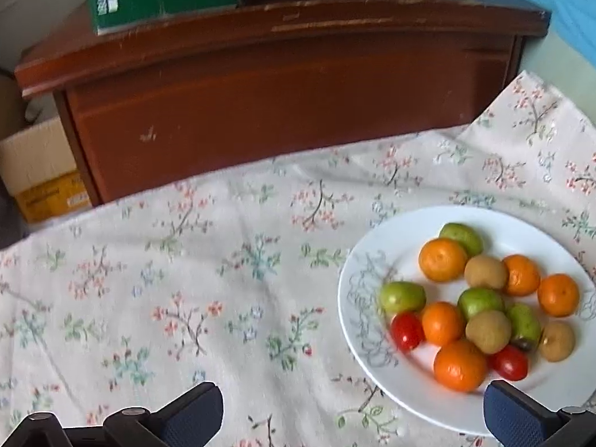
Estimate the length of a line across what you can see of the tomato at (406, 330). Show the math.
Real size ≈ 2.5 cm
Opposite edges: (398, 313), (415, 347)
Size in the image = √((415 − 398)² + (347 − 313)²) = 38 px
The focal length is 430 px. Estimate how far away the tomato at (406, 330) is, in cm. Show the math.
Depth = focal length × real size / size in the image = 430 × 2.5 / 38 = 28.3 cm
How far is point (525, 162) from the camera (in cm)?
43.0
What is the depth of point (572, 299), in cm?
28.9
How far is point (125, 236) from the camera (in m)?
0.341
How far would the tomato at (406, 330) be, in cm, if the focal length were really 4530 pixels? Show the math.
Depth = focal length × real size / size in the image = 4530 × 2.5 / 38 = 298.0 cm
